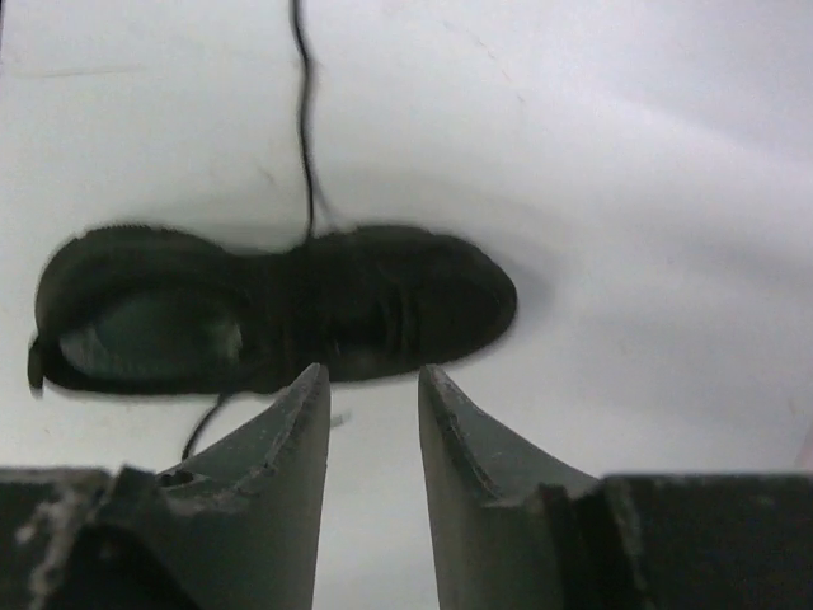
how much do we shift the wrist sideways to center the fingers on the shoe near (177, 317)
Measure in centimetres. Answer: Left: 9.9 cm.
